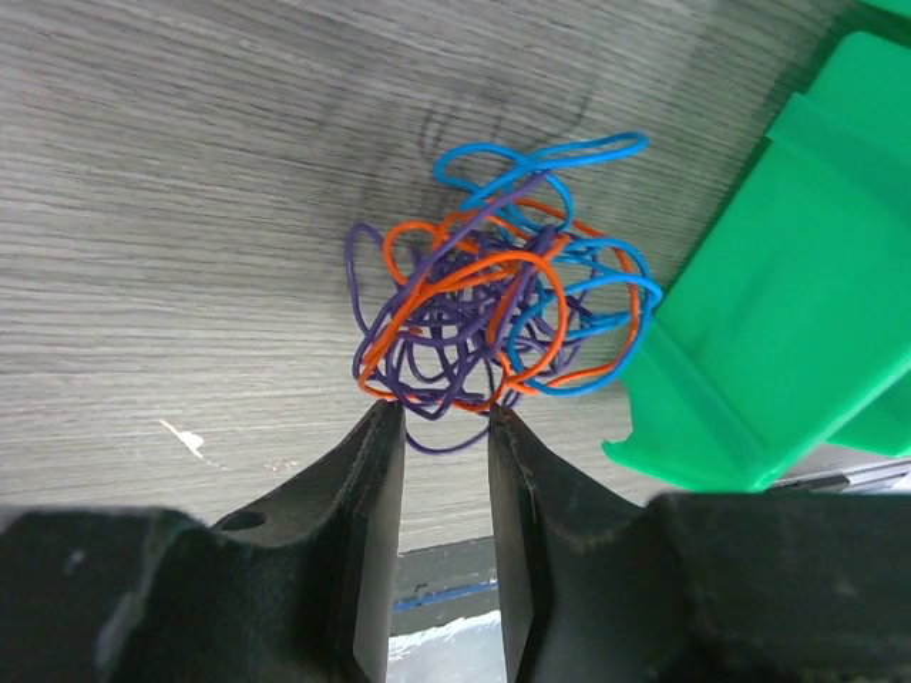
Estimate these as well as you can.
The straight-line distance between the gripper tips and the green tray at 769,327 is 11.1 centimeters.
